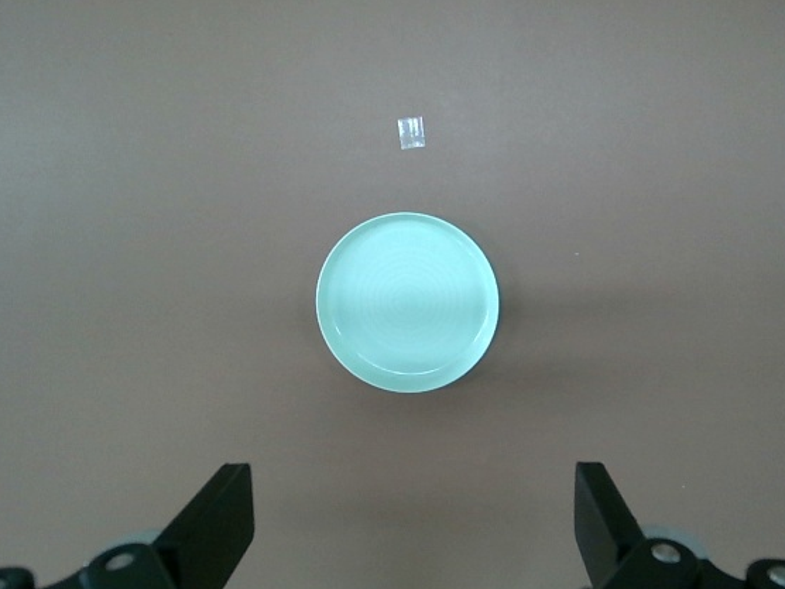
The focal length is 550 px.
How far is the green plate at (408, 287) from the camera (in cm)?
55.6
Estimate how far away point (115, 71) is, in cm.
54.7
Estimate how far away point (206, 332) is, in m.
0.580
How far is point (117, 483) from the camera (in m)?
0.606
